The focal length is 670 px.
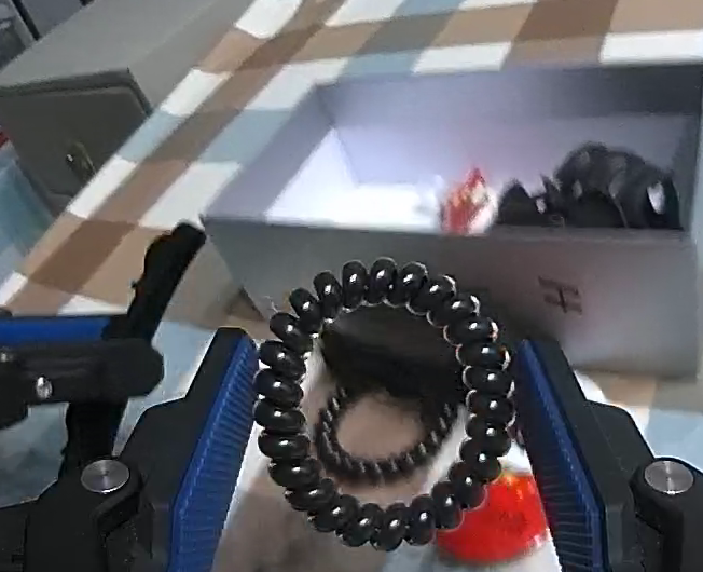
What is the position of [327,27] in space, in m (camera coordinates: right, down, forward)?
(-0.022, -0.216, 0.529)

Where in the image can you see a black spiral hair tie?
(386,400)

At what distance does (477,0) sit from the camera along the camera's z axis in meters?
0.46

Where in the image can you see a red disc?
(494, 523)

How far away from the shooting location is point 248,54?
556mm

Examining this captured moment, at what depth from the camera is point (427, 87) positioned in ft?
0.90

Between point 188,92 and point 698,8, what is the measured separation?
403 mm

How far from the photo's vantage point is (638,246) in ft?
0.54

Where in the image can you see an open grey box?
[477,275]

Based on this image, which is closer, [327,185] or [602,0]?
[327,185]

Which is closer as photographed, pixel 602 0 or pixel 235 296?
pixel 235 296

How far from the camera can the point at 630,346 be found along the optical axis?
195 millimetres

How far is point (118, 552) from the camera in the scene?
73 mm

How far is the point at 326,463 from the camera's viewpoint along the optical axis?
0.23 m

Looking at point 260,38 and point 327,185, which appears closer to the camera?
point 327,185

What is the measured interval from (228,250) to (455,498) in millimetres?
165

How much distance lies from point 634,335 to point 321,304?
0.363 feet

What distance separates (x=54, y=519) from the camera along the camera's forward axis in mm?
73

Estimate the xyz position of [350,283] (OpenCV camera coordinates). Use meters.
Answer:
(0.000, 0.000, 0.128)

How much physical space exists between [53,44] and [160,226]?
1.665 ft
